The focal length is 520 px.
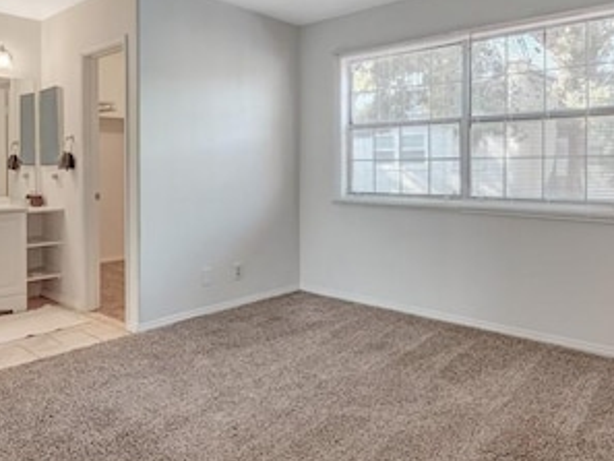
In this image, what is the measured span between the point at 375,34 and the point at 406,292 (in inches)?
85.5

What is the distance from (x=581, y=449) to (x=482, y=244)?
1.74m

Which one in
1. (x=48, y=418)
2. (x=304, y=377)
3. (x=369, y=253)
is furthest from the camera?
(x=369, y=253)

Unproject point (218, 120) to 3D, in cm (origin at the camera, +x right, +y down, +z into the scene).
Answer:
(-74, -93, 425)

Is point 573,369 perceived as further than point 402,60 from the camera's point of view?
No

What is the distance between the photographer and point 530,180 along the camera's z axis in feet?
11.9

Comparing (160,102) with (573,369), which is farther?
(160,102)

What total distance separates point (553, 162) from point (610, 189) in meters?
0.38

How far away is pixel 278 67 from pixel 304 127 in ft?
2.03

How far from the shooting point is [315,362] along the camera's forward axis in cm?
329

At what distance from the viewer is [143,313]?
3.85 meters

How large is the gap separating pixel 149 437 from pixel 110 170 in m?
4.88

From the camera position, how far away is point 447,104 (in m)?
4.00

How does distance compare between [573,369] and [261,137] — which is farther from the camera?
[261,137]

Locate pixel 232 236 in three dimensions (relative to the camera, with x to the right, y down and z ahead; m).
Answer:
(-0.63, 0.02, 4.46)

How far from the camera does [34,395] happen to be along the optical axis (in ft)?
9.31

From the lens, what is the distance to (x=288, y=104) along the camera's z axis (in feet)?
15.9

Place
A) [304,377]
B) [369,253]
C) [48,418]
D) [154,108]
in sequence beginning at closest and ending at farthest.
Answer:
1. [48,418]
2. [304,377]
3. [154,108]
4. [369,253]

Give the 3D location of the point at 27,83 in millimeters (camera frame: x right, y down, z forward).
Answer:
(-2532, -1355, 4614)

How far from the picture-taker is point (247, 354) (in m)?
3.42

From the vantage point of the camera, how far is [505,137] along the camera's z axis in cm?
370

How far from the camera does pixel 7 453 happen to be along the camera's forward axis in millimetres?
2292

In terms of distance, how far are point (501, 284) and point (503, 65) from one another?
61.4 inches
